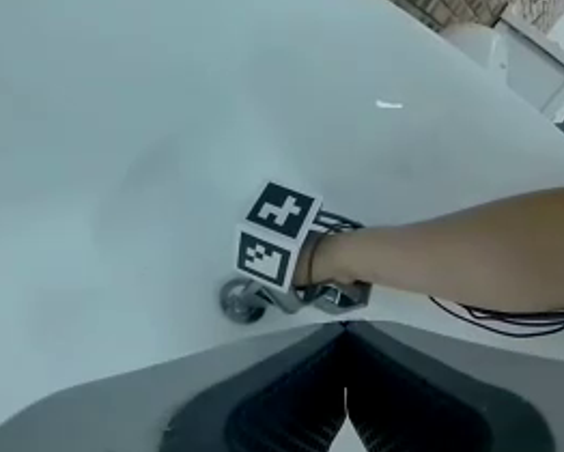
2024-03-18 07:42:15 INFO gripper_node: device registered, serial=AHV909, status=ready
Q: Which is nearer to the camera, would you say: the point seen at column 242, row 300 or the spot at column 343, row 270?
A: Going with the spot at column 343, row 270.
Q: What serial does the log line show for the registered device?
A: The serial in the log line is AHV909.
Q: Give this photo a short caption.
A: Arm with a marker cube over a white surface
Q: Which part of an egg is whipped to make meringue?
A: The egg white
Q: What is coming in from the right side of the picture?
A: It is a person's bare forearm.
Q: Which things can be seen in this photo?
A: A forearm, a cube with black and white markers, a round metallic-looking object, black cables, dark gripper jaws and a smooth white surface are in view.
